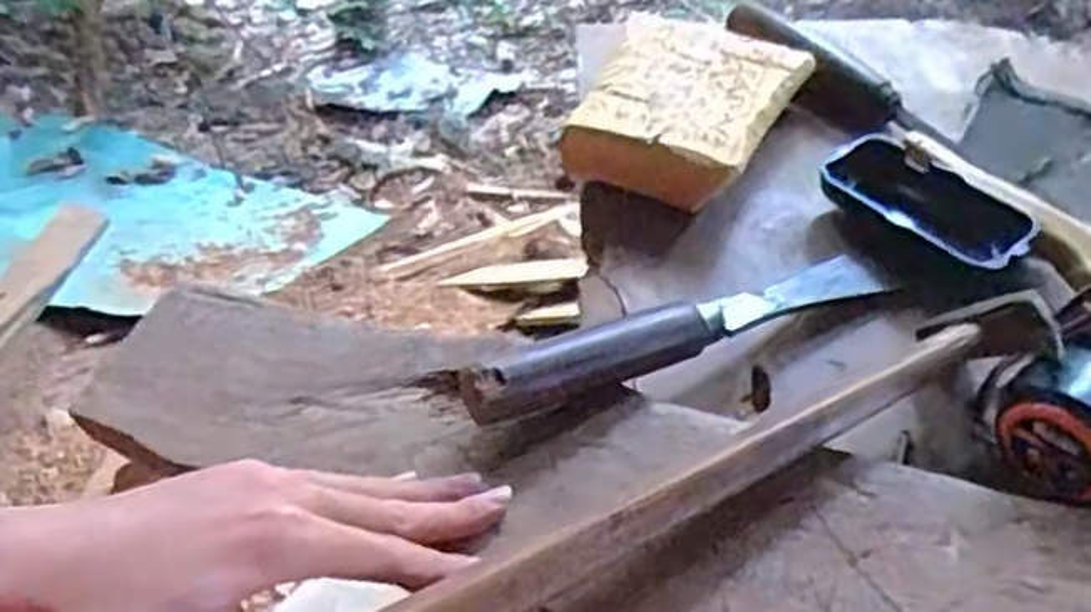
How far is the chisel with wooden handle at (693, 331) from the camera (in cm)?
48.2
